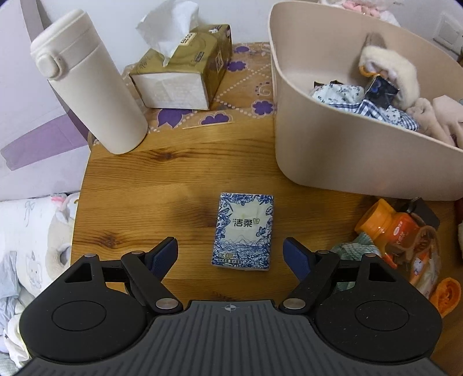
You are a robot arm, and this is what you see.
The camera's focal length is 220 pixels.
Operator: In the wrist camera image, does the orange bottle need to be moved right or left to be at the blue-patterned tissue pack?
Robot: left
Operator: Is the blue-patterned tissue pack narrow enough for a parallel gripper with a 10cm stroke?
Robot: yes
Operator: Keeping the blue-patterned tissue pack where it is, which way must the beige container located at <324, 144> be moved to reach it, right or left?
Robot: left
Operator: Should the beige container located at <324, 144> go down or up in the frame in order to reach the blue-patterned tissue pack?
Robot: down
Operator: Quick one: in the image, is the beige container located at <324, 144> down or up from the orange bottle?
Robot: up
